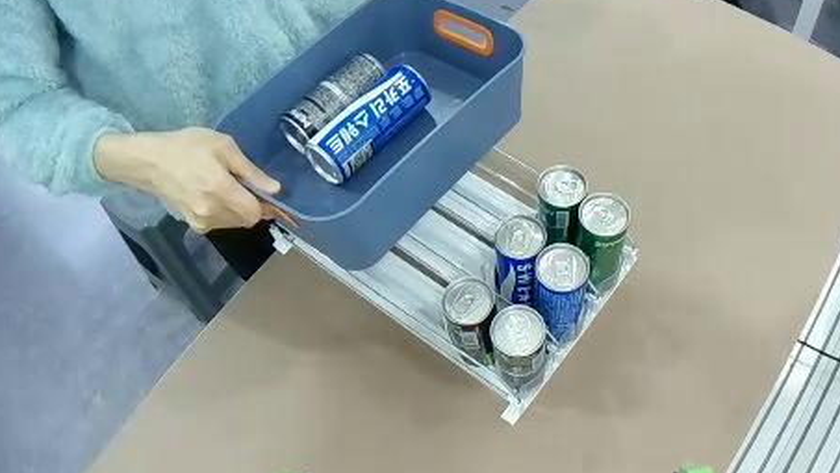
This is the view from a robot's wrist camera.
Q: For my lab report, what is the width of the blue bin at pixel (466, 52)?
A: Around 276 mm across.
